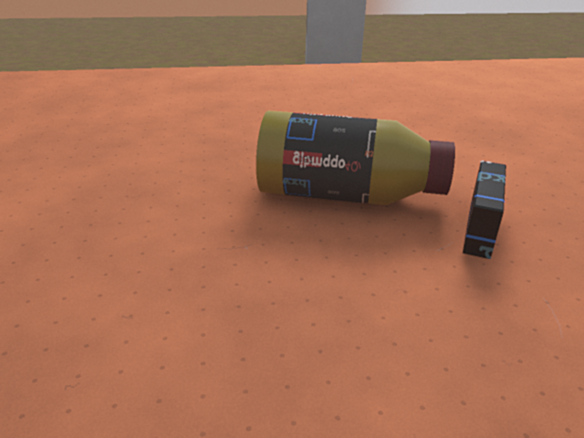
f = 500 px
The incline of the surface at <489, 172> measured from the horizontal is 0°.
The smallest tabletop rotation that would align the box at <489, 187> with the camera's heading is 21°.
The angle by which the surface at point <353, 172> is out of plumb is 8°.
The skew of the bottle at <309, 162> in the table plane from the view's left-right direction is 11°.
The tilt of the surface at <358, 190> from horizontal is 72°.
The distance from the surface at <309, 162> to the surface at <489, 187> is 93 millimeters.
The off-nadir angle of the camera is 58°.
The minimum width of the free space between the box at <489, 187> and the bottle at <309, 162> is 13 millimeters.
